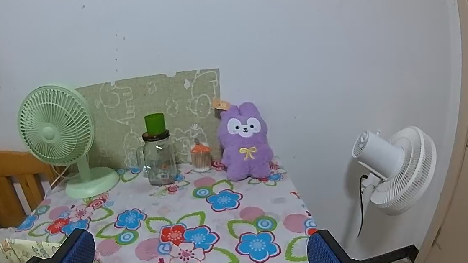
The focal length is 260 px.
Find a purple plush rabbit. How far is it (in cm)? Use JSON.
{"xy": [243, 129], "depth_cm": 68.0}
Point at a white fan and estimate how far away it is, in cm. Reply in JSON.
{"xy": [401, 164], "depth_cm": 59.0}
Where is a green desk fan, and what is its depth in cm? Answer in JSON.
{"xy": [56, 129], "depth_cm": 54.5}
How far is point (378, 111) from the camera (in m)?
0.741
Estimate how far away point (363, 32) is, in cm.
64.1
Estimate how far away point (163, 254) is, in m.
0.443
